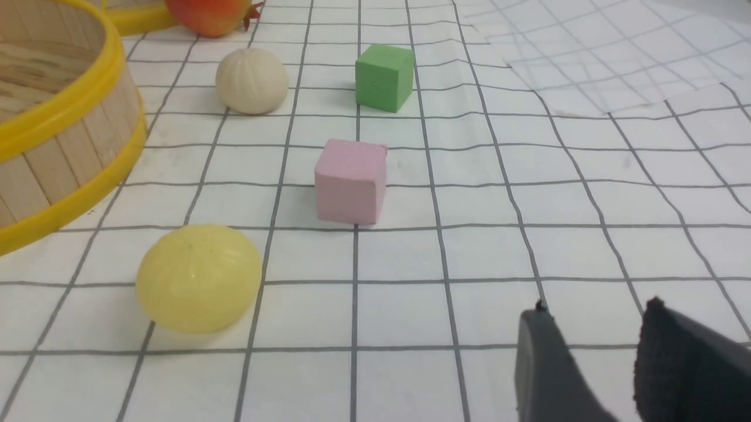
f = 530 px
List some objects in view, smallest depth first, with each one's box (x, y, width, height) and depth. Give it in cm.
- yellow round object: [136, 224, 126, 109], 23.4 cm
- yellow wooden basket: [0, 0, 146, 255], 28.8 cm
- pink cube: [314, 139, 74, 86], 28.9 cm
- beige round object: [215, 48, 74, 66], 37.2 cm
- green cube: [355, 44, 60, 69], 38.3 cm

